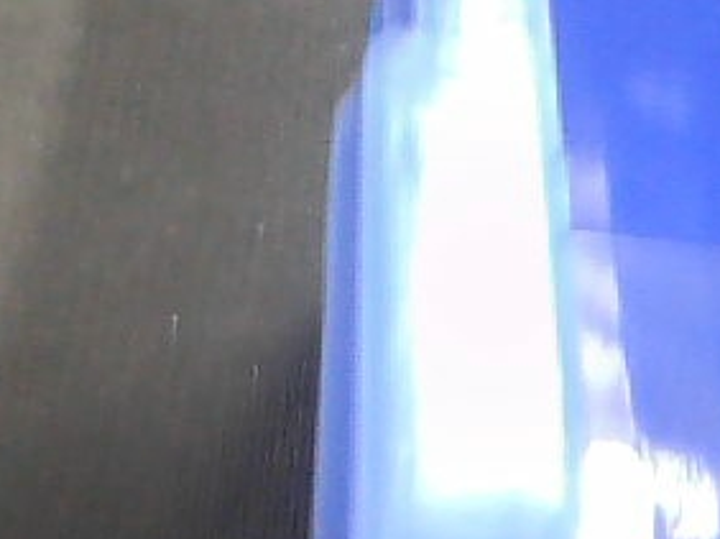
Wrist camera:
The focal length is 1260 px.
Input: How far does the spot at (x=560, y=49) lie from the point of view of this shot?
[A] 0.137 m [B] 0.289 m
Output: B
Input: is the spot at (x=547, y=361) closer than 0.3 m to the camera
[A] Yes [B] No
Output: A
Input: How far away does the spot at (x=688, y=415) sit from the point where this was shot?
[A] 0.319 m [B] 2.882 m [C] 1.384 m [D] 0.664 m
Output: A
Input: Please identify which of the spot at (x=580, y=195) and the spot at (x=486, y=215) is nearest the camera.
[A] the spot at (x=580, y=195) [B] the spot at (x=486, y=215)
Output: B
